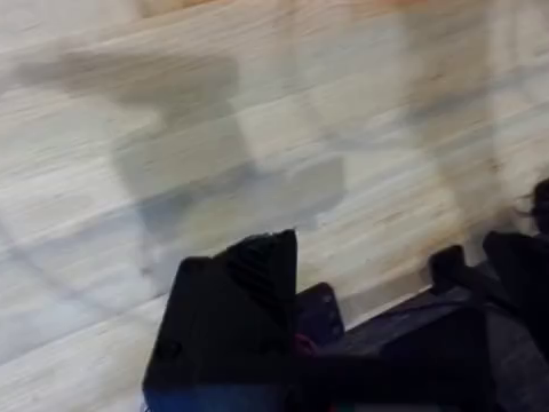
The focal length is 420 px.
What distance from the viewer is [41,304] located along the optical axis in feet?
1.199

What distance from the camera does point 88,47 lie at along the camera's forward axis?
0.335m

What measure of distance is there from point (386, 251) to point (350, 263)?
1.80 inches

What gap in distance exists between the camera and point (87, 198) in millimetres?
358

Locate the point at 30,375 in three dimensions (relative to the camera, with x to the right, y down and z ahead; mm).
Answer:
(-214, 149, 376)

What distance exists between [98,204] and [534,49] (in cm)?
49.2

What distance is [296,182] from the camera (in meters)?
0.413

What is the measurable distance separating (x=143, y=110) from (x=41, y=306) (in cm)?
18.8

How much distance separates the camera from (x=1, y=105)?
32.6 cm

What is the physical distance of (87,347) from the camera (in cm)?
38.6

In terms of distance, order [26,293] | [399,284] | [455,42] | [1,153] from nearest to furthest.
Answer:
1. [1,153]
2. [26,293]
3. [455,42]
4. [399,284]

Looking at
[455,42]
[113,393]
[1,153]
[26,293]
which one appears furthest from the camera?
[455,42]

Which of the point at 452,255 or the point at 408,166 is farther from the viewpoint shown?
the point at 452,255

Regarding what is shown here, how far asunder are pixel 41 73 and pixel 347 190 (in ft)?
0.940

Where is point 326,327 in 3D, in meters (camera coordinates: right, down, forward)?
(0.057, 0.132, 0.447)

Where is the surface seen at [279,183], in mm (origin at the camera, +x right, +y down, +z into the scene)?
(5, -22, 407)

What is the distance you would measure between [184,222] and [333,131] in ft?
0.554

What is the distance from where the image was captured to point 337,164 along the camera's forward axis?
42.2 centimetres

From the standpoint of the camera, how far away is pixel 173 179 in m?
0.376

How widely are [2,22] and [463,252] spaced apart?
506 millimetres

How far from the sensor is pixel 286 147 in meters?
0.401

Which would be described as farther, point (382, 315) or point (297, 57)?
point (382, 315)

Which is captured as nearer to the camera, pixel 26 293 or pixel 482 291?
pixel 26 293
